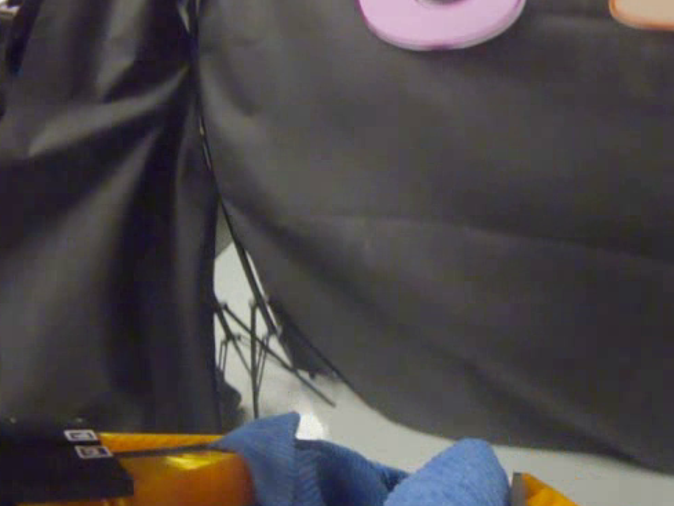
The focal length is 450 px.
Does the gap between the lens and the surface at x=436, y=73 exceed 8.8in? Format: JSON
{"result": true}
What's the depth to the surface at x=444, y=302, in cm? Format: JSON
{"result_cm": 68.1}
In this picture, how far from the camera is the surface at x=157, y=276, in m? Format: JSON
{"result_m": 0.785}
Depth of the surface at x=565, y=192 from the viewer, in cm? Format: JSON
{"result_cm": 49.3}
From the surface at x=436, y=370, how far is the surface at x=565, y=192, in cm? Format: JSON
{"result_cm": 46.6}
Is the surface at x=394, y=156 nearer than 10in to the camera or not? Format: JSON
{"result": false}
